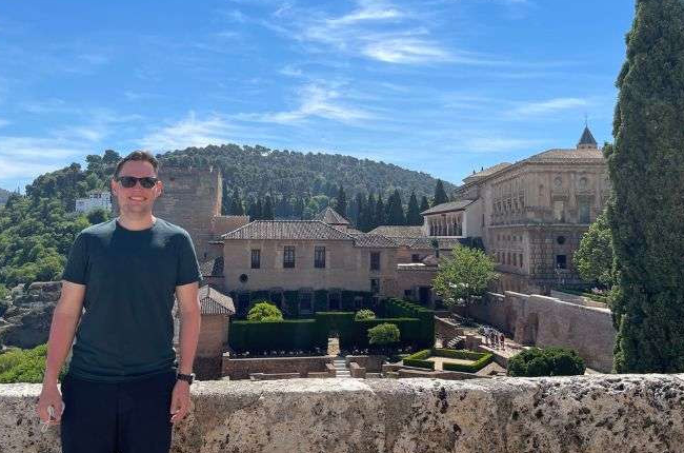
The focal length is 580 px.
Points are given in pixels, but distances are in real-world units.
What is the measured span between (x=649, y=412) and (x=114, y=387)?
8.15 feet

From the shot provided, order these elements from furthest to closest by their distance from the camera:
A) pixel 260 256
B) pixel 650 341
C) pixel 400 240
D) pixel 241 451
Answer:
1. pixel 400 240
2. pixel 260 256
3. pixel 650 341
4. pixel 241 451

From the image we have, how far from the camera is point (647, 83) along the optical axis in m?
11.5

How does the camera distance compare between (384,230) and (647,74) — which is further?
(384,230)

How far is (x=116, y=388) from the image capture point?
2347 mm

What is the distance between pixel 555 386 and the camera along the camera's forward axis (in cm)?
287

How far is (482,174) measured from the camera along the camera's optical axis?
62624 millimetres

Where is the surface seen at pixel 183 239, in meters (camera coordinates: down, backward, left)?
(0.06, -2.55, 0.70)

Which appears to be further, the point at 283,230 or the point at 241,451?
the point at 283,230

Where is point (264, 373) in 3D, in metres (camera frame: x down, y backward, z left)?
(6.68, -26.54, 3.52)

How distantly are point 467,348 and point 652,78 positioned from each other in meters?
21.7

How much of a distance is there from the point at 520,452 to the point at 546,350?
1903 centimetres

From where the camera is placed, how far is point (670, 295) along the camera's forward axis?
10.5m

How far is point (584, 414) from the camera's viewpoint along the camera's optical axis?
283cm

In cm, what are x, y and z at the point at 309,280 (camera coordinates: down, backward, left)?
(352, -3774, 209)

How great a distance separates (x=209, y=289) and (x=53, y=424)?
30.3m

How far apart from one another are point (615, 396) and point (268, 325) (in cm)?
2618

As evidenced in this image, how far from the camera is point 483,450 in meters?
2.79

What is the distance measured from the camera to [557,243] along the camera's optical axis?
136 feet

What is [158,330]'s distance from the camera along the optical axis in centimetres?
244

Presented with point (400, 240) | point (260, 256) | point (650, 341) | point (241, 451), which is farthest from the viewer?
point (400, 240)

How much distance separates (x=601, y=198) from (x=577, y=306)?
20143mm
